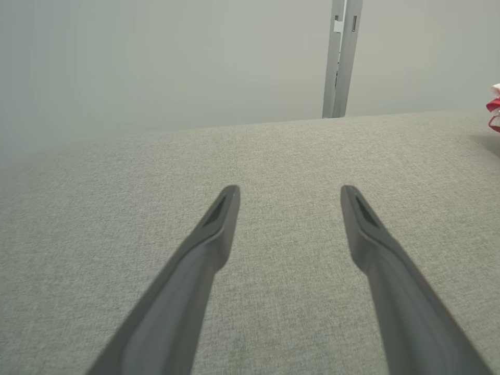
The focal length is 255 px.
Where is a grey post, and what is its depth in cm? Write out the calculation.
Position in the image: (345, 59)
Opposite edges: (327, 57), (353, 59)
Apparent size = √((353 - 327)² + (59 - 57)²) = 26 px
Physical size ≈ 7.2 cm
Depth = focal length · physical size / apparent size = 255 · 7.2 / 26 = 70.6 cm
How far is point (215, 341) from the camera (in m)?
0.154
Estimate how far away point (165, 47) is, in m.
0.581
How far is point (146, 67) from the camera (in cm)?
59.8
